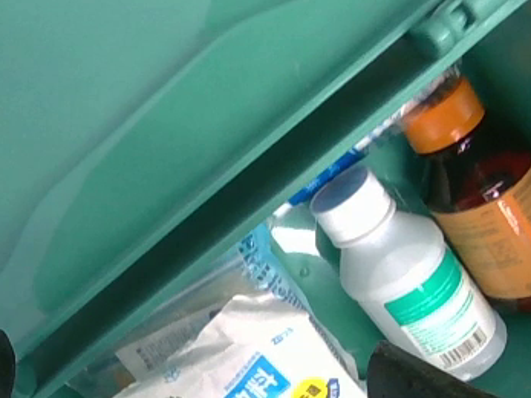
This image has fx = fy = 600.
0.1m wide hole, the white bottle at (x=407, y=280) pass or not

Yes

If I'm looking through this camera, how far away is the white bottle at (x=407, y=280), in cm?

Maybe 23.5cm.

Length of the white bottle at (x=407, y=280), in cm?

close to 10.4cm

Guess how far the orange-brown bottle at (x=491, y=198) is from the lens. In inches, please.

That's 8.8in.

